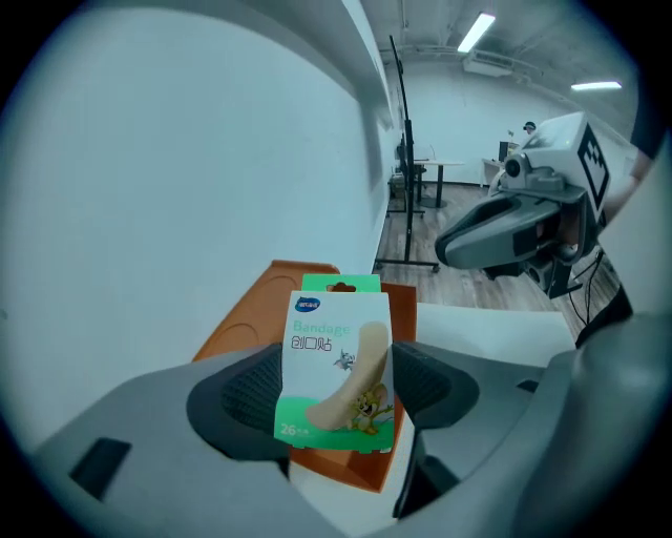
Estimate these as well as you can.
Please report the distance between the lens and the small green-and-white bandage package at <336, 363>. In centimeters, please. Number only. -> 8.9
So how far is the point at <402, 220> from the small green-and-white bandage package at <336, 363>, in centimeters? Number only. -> 306.3
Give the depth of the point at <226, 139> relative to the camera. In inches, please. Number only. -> 8.5
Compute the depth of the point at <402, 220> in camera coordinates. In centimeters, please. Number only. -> 273.8
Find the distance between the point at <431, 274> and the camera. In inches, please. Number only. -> 64.2
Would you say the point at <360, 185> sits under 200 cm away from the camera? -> Yes
